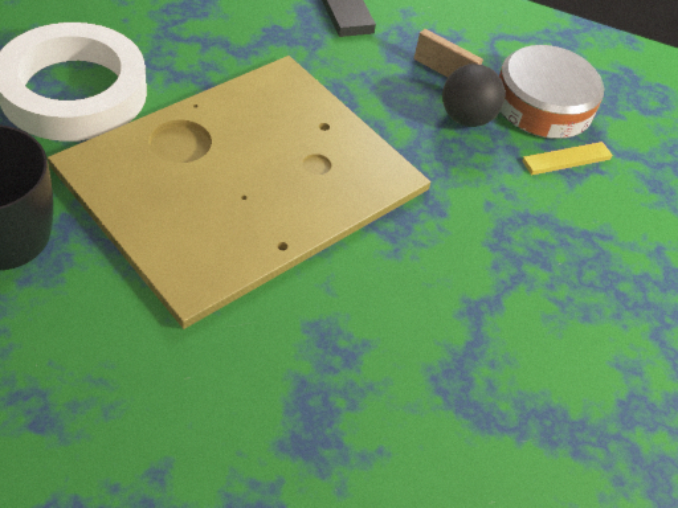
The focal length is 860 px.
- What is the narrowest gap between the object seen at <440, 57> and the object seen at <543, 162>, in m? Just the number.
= 0.088
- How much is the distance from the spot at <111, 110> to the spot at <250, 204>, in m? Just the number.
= 0.130
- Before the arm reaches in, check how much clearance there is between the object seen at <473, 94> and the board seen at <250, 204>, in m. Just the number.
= 0.059
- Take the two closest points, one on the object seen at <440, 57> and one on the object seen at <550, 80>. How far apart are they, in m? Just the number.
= 0.017
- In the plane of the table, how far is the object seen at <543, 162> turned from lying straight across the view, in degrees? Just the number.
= 20
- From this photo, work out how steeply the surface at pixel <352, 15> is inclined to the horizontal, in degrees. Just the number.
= 0
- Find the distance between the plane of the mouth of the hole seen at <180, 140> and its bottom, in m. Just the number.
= 0.007
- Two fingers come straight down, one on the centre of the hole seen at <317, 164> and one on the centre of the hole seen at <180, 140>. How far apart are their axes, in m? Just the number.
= 0.103
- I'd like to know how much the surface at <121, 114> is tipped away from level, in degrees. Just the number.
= 90
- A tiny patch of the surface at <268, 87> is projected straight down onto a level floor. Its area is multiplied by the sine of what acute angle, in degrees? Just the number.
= 90
